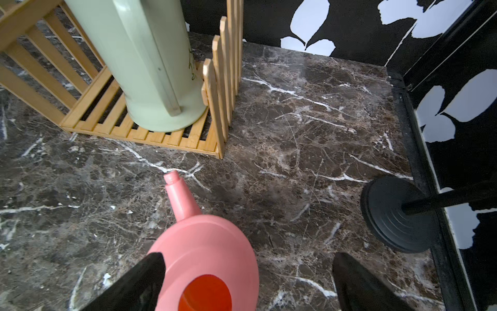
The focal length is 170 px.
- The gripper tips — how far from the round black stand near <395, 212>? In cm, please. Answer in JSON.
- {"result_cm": 29.0}
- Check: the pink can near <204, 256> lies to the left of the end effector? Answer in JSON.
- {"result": true}
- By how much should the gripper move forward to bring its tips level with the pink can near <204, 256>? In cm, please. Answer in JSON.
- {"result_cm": 3.2}
